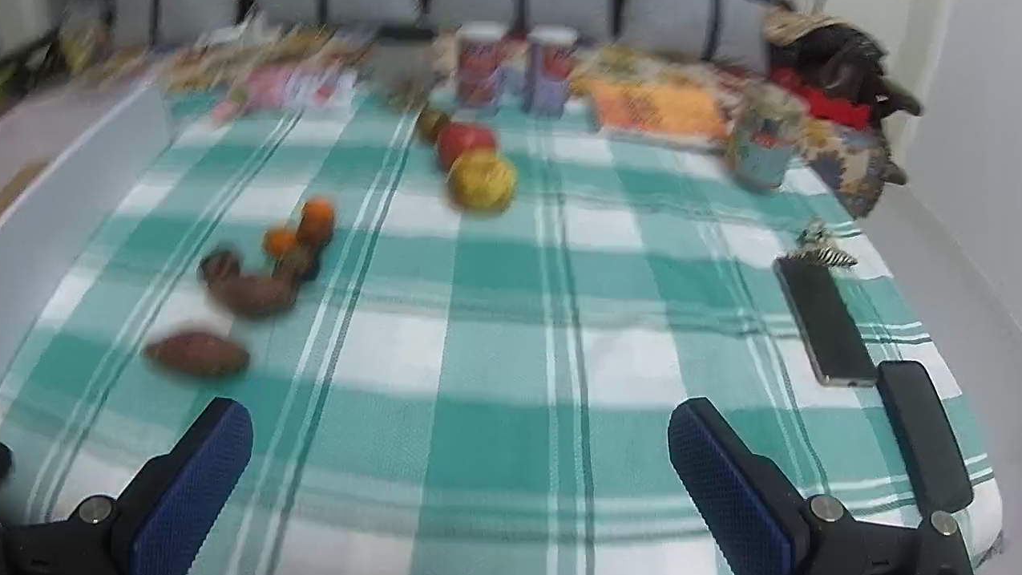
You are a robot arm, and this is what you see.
toward the yellow-green fruit at (482, 180), the camera-relative depth direction for the green-and-white checked cloth at (460, 506): farther
toward the red apple, the camera-relative depth direction for the green-and-white checked cloth at (460, 506): farther
the on-screen vertical direction for getting the yellow-green fruit at (482, 180) to the green-and-white checked cloth at (460, 506) is down
Sliding the green-and-white checked cloth at (460, 506) over to the red apple would move it in the image in this vertical direction: up.
